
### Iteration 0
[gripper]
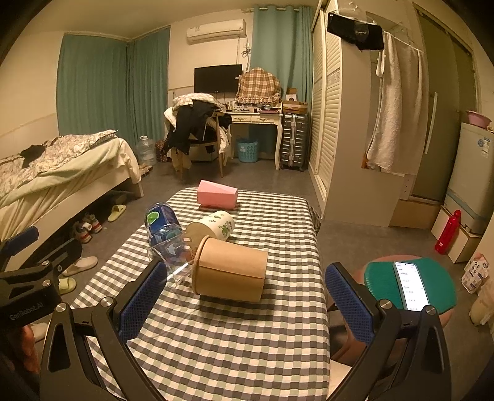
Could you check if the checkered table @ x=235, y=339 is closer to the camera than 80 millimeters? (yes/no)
no

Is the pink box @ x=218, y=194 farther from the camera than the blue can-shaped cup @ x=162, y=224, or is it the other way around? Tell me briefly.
The pink box, by depth.

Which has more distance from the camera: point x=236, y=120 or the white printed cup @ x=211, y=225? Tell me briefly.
My answer is point x=236, y=120.

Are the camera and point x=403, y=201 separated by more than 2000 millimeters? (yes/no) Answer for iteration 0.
no


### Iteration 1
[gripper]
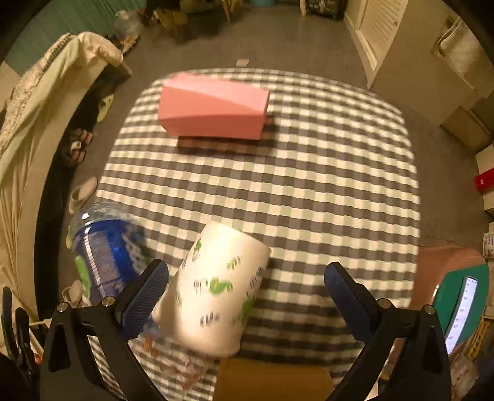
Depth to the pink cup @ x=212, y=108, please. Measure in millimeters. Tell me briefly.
Approximately 138 millimeters.

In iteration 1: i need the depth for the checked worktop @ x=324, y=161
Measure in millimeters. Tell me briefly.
Roughly 169 millimeters from the viewpoint.

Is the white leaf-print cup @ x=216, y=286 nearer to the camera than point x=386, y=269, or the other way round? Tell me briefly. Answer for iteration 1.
The white leaf-print cup @ x=216, y=286 is nearer the lens.


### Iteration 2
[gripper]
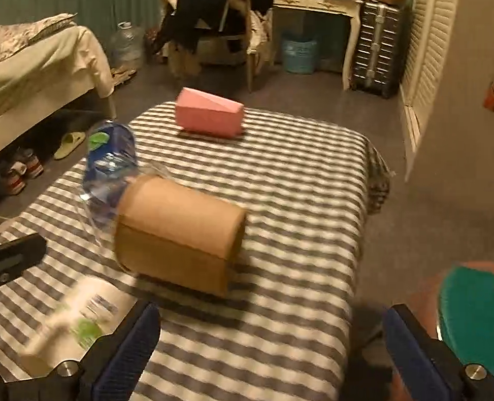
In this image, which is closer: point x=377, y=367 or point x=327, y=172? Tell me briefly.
That would be point x=327, y=172.

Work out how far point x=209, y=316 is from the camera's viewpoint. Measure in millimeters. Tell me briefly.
Depth: 231 millimeters.

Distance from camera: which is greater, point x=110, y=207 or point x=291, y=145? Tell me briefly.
Point x=291, y=145 is the more distant one.

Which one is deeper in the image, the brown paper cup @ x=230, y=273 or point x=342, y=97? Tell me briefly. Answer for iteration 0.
Point x=342, y=97, by depth.


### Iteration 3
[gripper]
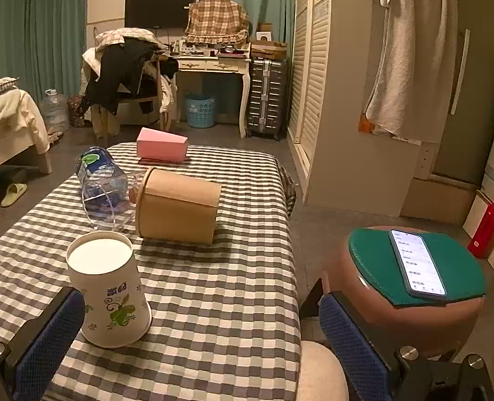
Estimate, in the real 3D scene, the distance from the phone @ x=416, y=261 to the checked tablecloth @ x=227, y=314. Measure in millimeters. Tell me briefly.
Approximately 336 millimeters.


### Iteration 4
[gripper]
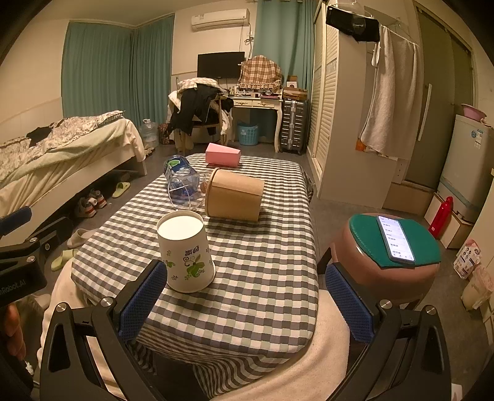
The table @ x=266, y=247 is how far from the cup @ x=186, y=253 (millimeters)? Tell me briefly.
Just about 130 millimeters.

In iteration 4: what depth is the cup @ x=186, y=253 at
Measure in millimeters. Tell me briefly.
180 millimeters from the camera.

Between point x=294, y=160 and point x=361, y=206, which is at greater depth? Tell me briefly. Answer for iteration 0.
Point x=294, y=160 is more distant.

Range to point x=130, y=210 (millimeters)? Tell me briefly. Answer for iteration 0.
Around 1406 millimeters.

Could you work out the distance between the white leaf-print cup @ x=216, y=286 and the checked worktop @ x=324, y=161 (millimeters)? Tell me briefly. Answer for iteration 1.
That's roughly 145 millimeters.

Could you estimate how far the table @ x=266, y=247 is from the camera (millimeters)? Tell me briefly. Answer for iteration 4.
About 274 millimeters.

